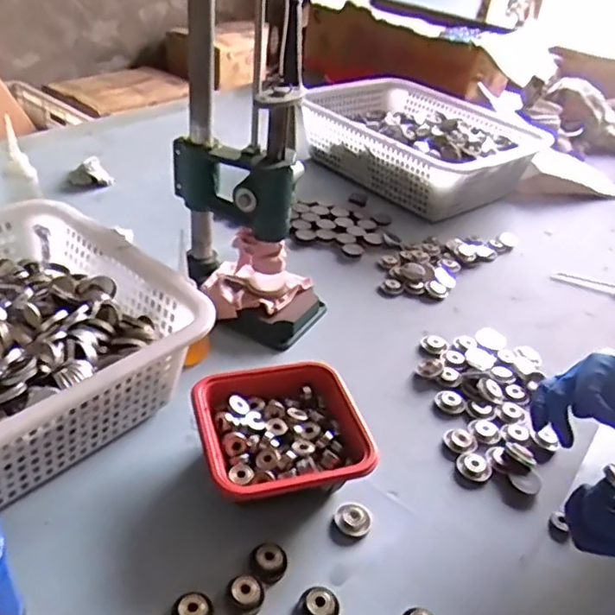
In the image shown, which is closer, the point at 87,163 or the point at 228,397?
the point at 228,397

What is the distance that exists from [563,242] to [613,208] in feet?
0.643

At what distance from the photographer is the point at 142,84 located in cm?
254.0

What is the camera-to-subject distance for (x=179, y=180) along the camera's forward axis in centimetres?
77.0

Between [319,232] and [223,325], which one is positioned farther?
[319,232]

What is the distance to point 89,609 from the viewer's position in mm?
463

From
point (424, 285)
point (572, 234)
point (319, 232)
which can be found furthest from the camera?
point (572, 234)

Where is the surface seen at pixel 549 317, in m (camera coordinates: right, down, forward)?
(0.356, 0.015, 0.892)

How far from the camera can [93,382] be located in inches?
20.79

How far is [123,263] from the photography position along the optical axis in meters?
0.674

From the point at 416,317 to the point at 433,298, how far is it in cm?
3.9

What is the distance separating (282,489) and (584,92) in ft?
4.483

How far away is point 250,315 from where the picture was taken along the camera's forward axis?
2.483 feet

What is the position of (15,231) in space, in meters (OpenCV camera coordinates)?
(-0.350, -0.092, 0.729)

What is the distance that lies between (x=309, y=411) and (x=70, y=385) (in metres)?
0.230

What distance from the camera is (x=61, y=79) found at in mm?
2500

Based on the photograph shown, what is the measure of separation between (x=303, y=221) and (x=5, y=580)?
72.1 centimetres

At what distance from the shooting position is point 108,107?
225.6 cm

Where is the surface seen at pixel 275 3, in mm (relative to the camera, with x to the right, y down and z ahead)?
(-31, -302, 604)

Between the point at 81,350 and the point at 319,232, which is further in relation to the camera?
the point at 319,232

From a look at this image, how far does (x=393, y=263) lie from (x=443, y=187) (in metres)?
0.205

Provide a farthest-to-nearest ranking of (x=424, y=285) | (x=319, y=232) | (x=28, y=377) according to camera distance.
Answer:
(x=319, y=232) > (x=424, y=285) > (x=28, y=377)

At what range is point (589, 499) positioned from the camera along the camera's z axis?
0.473 meters
